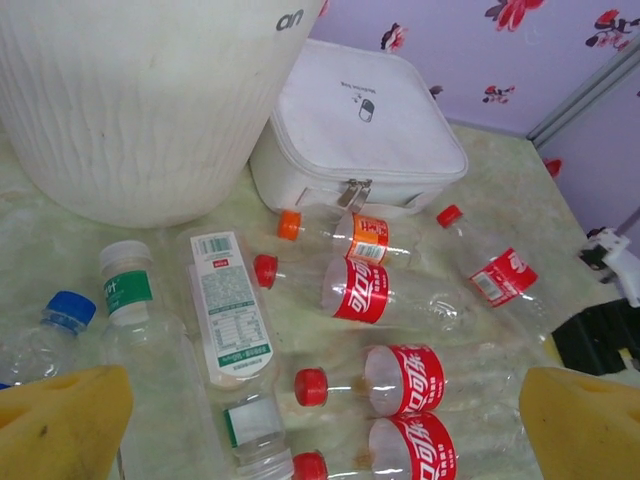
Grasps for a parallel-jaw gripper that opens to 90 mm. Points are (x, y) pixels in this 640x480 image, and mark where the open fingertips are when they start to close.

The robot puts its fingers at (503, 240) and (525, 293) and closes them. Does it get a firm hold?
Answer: No

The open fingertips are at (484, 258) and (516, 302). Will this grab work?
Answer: Yes

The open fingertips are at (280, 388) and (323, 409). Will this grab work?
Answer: Yes

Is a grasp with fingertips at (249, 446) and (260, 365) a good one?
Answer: No

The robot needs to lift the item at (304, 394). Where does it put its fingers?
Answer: [[275, 410], [329, 378]]

